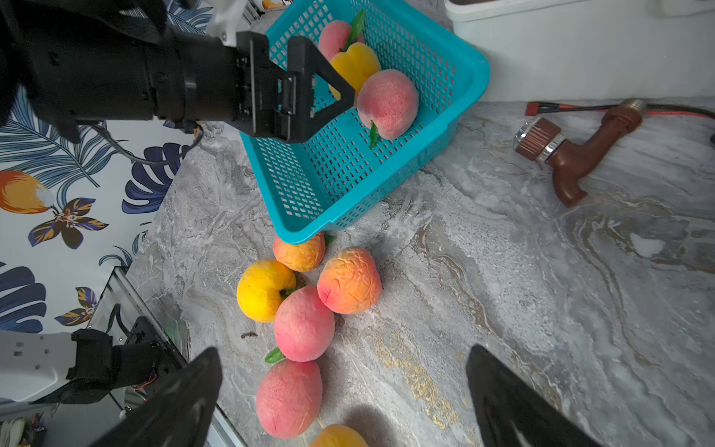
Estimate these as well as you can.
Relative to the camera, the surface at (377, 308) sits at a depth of 31.2 cm.
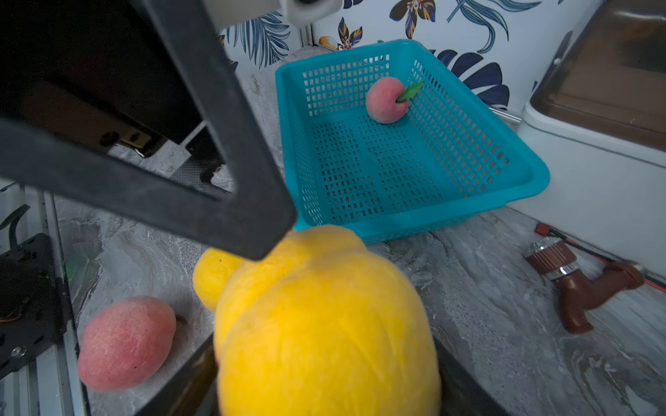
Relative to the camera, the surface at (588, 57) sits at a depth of 20.0 cm.
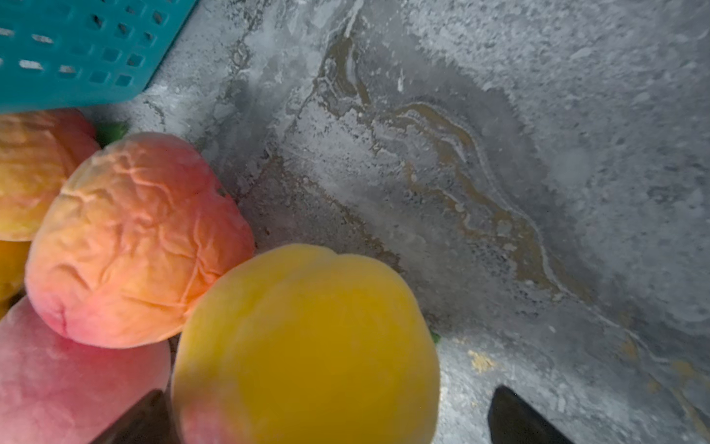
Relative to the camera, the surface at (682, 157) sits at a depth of 11.0 cm.
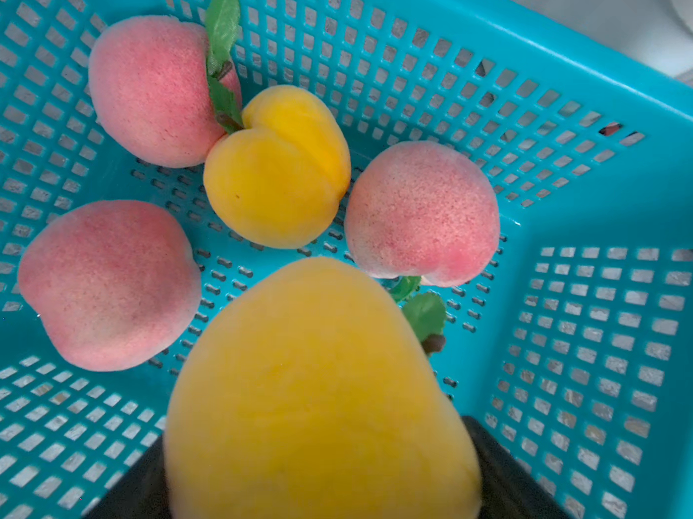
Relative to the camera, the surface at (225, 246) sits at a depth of 21.5 cm.
